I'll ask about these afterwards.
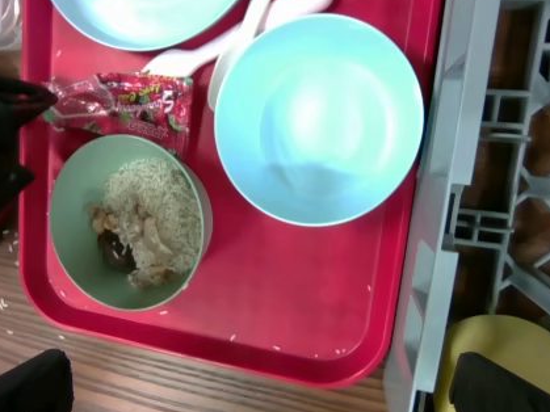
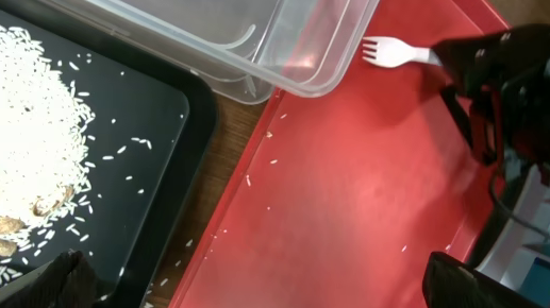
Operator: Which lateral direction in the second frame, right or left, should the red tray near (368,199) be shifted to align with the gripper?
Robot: left
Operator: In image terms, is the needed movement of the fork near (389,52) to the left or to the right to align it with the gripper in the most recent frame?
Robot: left
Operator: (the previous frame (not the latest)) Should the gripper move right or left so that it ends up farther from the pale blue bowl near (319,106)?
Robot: left
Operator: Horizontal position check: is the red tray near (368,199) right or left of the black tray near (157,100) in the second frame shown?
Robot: right
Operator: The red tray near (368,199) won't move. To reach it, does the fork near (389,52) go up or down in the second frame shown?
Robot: down
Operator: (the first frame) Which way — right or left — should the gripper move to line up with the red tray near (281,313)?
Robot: right
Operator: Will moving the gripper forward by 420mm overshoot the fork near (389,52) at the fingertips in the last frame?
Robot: yes
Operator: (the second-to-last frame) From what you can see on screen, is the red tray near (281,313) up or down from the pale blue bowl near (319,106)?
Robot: down
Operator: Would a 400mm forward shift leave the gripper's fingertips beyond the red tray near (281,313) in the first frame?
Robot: yes
